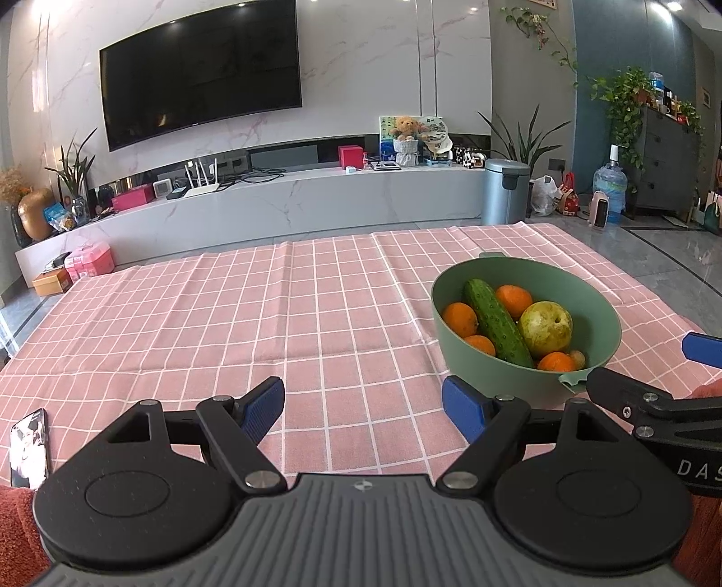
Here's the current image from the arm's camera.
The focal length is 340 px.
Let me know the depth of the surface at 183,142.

~1.62 m

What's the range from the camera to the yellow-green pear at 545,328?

~0.30 m

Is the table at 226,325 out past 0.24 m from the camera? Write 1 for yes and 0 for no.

1

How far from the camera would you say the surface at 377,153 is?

~1.90 m

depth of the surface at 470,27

~1.47 m

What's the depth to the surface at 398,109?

~1.74 m

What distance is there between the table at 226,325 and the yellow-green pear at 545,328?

~0.38 m

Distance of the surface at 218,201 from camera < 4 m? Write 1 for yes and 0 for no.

1

